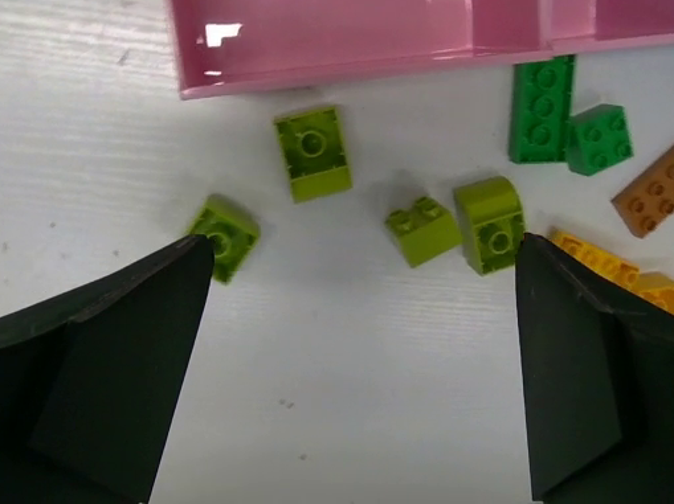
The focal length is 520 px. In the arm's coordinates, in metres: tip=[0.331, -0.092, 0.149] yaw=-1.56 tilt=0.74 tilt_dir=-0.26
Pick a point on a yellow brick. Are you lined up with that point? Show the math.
Yellow brick: at (624, 271)
Where the gripper would land if it went straight down: (297, 184)
Offset right in the picture ~ 0.198 m
Offset up in the picture ~ -0.061 m
Picture right, in the arm's axes = (cos(yaw), sin(yaw)) = (cos(-1.56), sin(-1.56)) = (0.011, -1.000)
Picture up, in the arm's axes = (-sin(yaw), cos(yaw)) = (1.000, 0.011)
Move = offset right * picture right + offset up * picture up = 0.198 * (0.011, -1.000) + (-0.061) * (1.000, 0.011) = (-0.059, -0.199) m
New position = tip + move = (0.331, -0.092) + (-0.059, -0.199) = (0.272, -0.291) m
Length of the move = sqrt((-0.059)**2 + (-0.199)**2) = 0.208 m
Lined up (within 0.02 m)? 0.208 >= 0.02, so no
